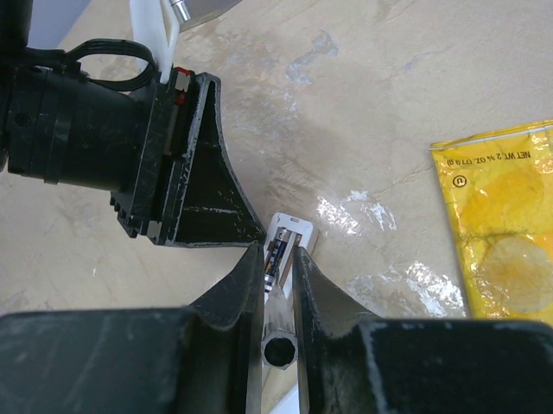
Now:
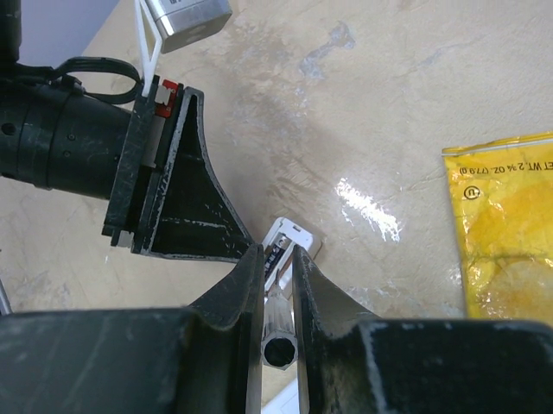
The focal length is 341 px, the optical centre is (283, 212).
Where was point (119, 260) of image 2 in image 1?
[109, 271]
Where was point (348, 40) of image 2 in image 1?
[331, 47]
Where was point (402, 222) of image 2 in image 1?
[397, 213]
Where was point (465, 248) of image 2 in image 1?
[458, 230]
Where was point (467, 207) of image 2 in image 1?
[457, 194]
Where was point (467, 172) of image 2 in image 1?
[454, 163]
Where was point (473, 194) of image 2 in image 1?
[461, 182]
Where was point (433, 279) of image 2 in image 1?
[430, 262]
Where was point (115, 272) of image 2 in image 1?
[105, 284]
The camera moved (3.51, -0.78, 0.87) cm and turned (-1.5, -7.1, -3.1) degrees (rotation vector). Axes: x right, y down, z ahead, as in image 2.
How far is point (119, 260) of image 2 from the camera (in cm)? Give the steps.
In image 1: (109, 271)
Lens distortion: small
Corrected for the turn = (109, 271) rotated by (1.5, 7.1, 3.1) degrees = (157, 251)
Parallax in x = 157 − 119 = 38 px
Pixels from centre = 157 − 283 = -126 px
Depth = (focal length × move right − pixels from centre × move ahead) ÷ parallax = (341 × 3.51 − (-126) × 0.87) ÷ 38 = (1196.91 − (-109.62)) ÷ 38 = 1306.53 ÷ 38 = 34.4 cm
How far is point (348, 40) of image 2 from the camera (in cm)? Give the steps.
In image 1: (331, 47)
Lens distortion: small
Corrected for the turn = (331, 47) rotated by (1.5, 7.1, 3.1) degrees = (386, 35)
Parallax in x = 386 − 348 = 38 px
Pixels from centre = 386 − 283 = 103 px
Depth = (focal length × move right − pixels from centre × move ahead) ÷ parallax = (341 × 3.51 − 103 × 0.87) ÷ 38 = (1196.91 − 89.61) ÷ 38 = 1107.3 ÷ 38 = 29.1 cm
